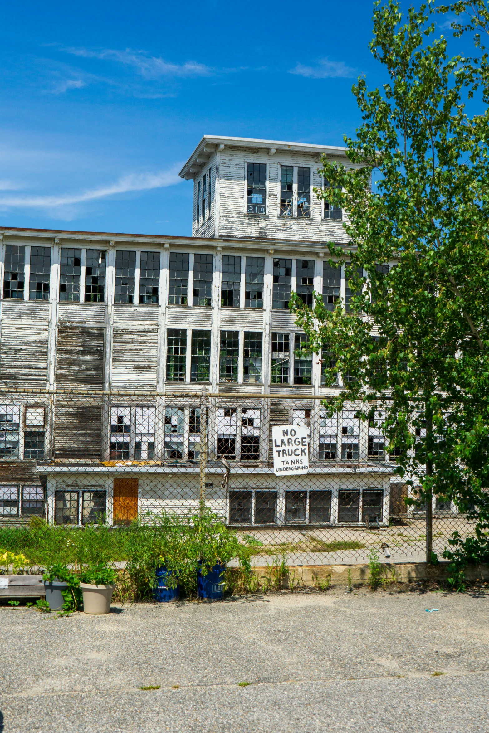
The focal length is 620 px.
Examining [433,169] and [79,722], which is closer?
[79,722]

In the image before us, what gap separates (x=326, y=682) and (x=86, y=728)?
2100 millimetres

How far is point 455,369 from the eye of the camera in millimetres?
8523

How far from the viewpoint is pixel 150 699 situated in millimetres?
5113

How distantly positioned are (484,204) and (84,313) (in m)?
23.4

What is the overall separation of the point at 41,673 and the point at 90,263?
87.1 feet

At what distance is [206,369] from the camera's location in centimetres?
3053

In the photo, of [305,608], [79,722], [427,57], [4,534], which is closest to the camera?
[79,722]

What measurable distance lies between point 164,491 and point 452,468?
23.2m

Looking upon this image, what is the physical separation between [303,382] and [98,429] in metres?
10.5

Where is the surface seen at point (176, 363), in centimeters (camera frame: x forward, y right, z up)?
(3020, -328, 16)

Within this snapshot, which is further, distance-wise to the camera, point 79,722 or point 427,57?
point 427,57

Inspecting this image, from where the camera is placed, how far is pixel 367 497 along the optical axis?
32.3 metres

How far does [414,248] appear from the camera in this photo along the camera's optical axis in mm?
9312

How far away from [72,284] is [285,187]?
39.8 ft

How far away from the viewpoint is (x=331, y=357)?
10.7 m

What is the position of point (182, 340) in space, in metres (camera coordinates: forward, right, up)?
(30.48, -3.03, 1.26)

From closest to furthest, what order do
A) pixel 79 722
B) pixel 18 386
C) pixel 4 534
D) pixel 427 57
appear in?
pixel 79 722 → pixel 427 57 → pixel 4 534 → pixel 18 386

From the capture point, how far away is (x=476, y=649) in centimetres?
644

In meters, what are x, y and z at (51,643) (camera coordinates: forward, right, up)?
(6.28, -1.94, -2.79)

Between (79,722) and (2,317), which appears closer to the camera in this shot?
(79,722)

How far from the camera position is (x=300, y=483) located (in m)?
29.6

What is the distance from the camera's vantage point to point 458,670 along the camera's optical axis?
5887mm
